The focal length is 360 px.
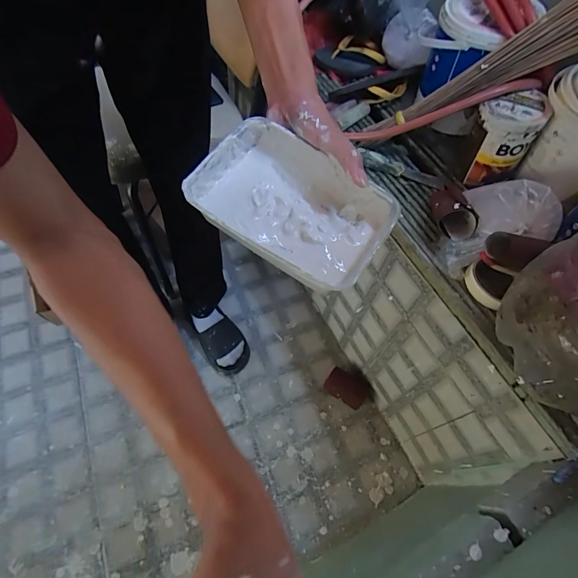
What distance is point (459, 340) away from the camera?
0.593 m

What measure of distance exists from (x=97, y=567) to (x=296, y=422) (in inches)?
21.37

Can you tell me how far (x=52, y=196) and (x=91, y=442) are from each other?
0.859 metres

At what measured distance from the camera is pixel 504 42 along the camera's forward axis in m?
0.587

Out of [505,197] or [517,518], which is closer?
[517,518]

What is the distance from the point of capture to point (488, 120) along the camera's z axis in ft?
1.940

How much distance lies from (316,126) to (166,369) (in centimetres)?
24.2

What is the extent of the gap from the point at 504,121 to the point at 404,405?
0.611 m

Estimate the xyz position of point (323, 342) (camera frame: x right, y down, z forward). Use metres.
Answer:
(0.106, 0.163, 1.095)

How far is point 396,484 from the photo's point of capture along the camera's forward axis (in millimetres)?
915

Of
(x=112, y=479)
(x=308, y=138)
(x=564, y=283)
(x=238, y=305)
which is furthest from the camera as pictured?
(x=238, y=305)

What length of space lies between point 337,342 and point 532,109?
0.723m

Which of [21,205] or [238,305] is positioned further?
[238,305]

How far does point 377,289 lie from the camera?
770 millimetres

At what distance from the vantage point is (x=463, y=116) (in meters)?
0.744

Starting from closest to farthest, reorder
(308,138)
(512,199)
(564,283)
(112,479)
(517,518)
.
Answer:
(308,138), (564,283), (517,518), (512,199), (112,479)

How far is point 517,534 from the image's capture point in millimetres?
440

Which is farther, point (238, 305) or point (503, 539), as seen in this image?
point (238, 305)

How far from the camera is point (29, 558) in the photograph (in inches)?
31.26

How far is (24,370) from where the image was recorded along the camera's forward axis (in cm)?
99.8

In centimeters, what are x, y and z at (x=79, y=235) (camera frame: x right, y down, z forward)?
(-16.8, -4.2, 28.8)

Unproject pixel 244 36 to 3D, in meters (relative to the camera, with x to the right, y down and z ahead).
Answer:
(-0.092, -0.528, 0.755)

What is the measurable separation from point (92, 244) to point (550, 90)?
69.9 cm
